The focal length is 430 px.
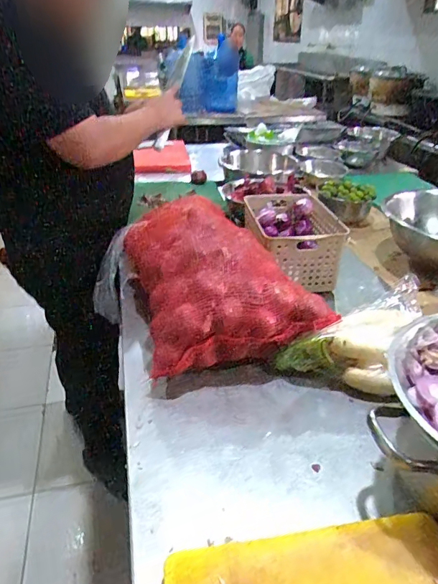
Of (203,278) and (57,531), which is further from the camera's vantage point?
(57,531)

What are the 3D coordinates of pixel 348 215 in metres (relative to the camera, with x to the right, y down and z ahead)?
(0.413, -0.243, 1.365)

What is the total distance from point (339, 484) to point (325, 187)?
1.08 m

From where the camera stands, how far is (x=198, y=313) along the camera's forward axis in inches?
25.58

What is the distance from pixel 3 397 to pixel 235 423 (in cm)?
170.3

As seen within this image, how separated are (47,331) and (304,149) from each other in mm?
1473

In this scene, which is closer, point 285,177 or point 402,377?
point 402,377

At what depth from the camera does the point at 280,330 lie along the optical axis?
2.252 feet

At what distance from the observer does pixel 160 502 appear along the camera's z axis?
51.1cm

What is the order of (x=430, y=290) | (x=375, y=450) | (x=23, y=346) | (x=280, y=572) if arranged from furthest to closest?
1. (x=23, y=346)
2. (x=430, y=290)
3. (x=375, y=450)
4. (x=280, y=572)

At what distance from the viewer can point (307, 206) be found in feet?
3.60

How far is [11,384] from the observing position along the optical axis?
2.00m

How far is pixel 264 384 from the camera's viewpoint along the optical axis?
70.2 cm

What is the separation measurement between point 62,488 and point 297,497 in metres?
1.25

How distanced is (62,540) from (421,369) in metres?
1.41

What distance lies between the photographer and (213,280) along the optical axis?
2.213ft

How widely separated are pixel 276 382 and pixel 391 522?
0.28 m

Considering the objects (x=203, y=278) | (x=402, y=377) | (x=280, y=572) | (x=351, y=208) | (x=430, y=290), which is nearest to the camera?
(x=280, y=572)

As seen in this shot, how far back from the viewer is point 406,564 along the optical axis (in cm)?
43.1

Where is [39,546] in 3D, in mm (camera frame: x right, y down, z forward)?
(-594, 843, 1421)

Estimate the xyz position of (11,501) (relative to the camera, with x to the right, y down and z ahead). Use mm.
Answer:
(-707, 714, 1463)

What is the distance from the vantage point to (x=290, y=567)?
16.76 inches
